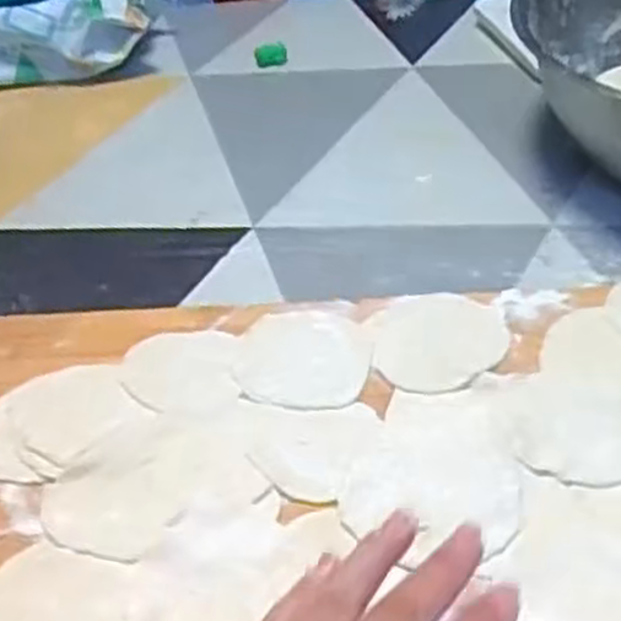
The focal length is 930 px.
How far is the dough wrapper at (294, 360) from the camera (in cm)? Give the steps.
Edges: (234, 360), (370, 360)
Real size ≈ 6.9 cm
Size in pixels = 370 - 234 = 136 px
Depth = focal length × real size / size in pixels = 930 × 6.9 / 136 = 47.2 cm
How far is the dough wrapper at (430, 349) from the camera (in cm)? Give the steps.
Edges: (372, 341), (510, 341)
Real size ≈ 7.0 cm
Size in pixels = 510 - 372 = 138 px
Depth = focal length × real size / size in pixels = 930 × 7.0 / 138 = 47.2 cm
